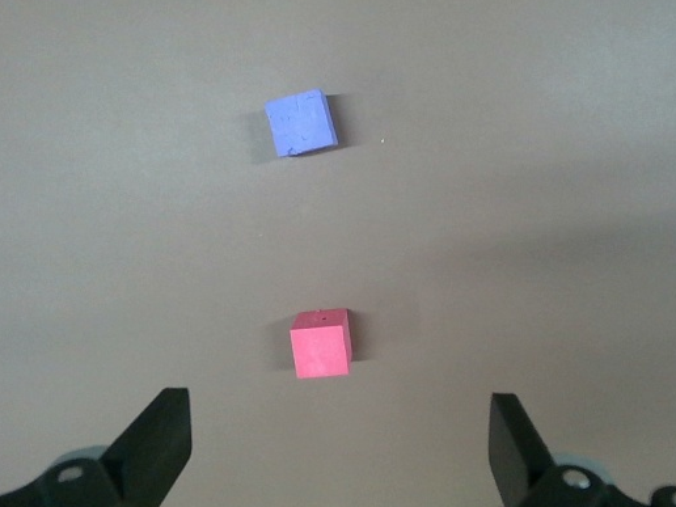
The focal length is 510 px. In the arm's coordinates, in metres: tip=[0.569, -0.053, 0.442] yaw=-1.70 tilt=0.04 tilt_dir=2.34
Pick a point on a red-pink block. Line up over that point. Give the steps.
Red-pink block: pixel (321, 342)
Spot straight below the gripper: (373, 238)
Gap right in the image ≈ -0.060 m
Gap up in the image ≈ -0.112 m
Image right, in the arm's axes = (cos(yaw), sin(yaw)) = (cos(-1.70), sin(-1.70)) = (-0.129, -0.992)
Image up, in the arm's axes = (-sin(yaw), cos(yaw)) = (0.992, -0.129)
Move = gap right · image right + gap up · image up = -0.060 · (-0.129, -0.992) + (-0.112) · (0.992, -0.129) = (-0.103, 0.074) m
New position = tip + move = (0.569, -0.053) + (-0.103, 0.074) = (0.466, 0.021) m
Distance to move = √((-0.103)² + 0.074²) = 0.127 m
Lined up before the move (within 0.02 m)? 0.127 ≥ 0.02, so no
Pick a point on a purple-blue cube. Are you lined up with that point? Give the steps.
Purple-blue cube: pixel (300, 118)
Spot straight below the gripper: (373, 238)
Gap right in the image ≈ -0.074 m
Gap up in the image ≈ 0.137 m
Image right, in the arm's axes = (cos(yaw), sin(yaw)) = (cos(-1.70), sin(-1.70)) = (-0.129, -0.992)
Image up, in the arm's axes = (-sin(yaw), cos(yaw)) = (0.992, -0.129)
Move = gap right · image right + gap up · image up = -0.074 · (-0.129, -0.992) + 0.137 · (0.992, -0.129) = (0.145, 0.056) m
New position = tip + move = (0.569, -0.053) + (0.145, 0.056) = (0.714, 0.003) m
Distance to move = √(0.145² + 0.056²) = 0.155 m
Lined up (within 0.02 m)? 0.155 ≥ 0.02, so no
